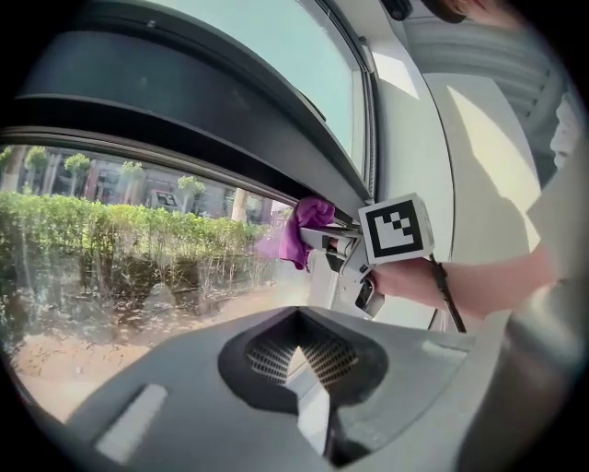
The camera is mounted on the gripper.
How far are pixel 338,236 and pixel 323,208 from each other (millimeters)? 74 millimeters or so.
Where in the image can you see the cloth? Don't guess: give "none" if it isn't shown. 295,241
